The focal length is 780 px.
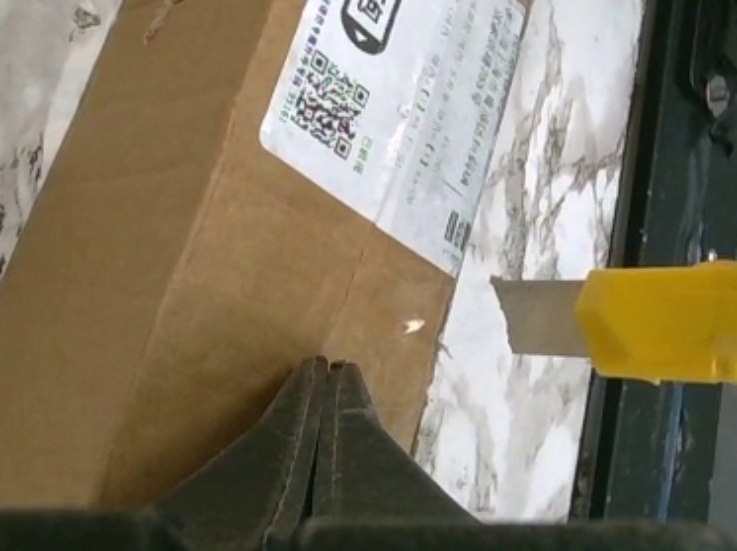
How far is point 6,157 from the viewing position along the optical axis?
17.8cm

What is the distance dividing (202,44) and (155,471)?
0.082m

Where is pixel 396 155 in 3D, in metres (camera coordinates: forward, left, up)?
(0.162, -0.006, 0.025)

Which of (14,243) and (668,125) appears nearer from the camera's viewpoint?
(14,243)

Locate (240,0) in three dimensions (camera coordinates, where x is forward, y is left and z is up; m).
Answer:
(0.149, 0.025, 0.053)

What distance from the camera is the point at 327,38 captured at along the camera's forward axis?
149 mm

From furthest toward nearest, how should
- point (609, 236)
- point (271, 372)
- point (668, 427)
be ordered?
point (668, 427) > point (609, 236) > point (271, 372)

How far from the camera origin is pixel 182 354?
12.7 centimetres

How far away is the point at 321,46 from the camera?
0.148 meters

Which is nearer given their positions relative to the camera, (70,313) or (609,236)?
(70,313)

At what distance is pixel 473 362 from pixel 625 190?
16.8 cm

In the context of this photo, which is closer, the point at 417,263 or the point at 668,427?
the point at 417,263

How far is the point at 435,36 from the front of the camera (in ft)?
0.557

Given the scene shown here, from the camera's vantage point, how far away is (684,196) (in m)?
0.450

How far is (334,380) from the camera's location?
13.2 centimetres

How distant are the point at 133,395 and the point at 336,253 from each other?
0.049 m

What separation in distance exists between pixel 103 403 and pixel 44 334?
3.3 centimetres

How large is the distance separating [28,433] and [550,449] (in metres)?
0.259

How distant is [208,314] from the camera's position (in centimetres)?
13.0

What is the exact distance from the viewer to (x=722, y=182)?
1.596ft

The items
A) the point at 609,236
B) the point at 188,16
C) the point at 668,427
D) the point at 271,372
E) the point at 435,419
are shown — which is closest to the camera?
the point at 271,372

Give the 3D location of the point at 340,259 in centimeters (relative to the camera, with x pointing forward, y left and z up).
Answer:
(15.2, 0.5, 0.3)

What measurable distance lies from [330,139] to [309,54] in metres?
0.016
